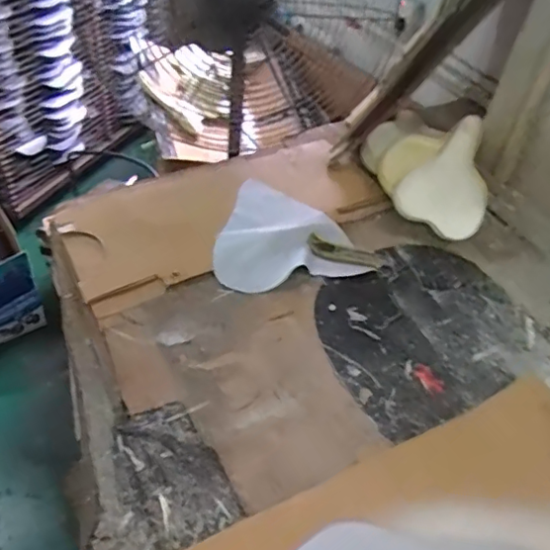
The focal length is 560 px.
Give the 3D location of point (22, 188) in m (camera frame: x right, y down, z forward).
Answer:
(-0.994, -0.340, 2.220)

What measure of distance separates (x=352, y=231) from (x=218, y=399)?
0.462 m

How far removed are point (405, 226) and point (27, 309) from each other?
1300 millimetres

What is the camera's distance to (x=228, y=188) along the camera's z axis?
3.933 feet

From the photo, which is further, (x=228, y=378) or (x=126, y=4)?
(x=126, y=4)

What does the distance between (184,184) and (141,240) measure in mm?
208

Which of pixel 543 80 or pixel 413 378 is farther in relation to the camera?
pixel 543 80

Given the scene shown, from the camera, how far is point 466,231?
3.398ft

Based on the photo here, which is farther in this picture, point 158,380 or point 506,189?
point 506,189

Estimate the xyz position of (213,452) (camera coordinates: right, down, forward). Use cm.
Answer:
(-8.4, 24.2, 76.8)

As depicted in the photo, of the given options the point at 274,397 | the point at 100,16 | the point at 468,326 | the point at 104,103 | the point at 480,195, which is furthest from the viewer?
the point at 104,103

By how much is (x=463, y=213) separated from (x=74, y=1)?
1.712 meters

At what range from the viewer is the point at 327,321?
3.044 ft

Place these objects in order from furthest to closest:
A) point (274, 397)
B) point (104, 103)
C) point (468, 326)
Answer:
point (104, 103), point (468, 326), point (274, 397)

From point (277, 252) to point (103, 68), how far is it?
1.707 meters

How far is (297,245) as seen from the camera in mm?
1018

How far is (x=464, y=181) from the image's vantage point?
1.056 metres

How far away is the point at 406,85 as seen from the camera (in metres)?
1.098

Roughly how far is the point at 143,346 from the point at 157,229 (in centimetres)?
26.9

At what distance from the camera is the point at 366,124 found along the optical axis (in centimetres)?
113.6

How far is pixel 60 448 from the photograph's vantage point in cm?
152.8

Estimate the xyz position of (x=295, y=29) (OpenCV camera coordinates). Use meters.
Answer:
(0.079, -0.956, 2.195)

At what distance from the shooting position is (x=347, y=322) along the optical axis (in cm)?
93.3
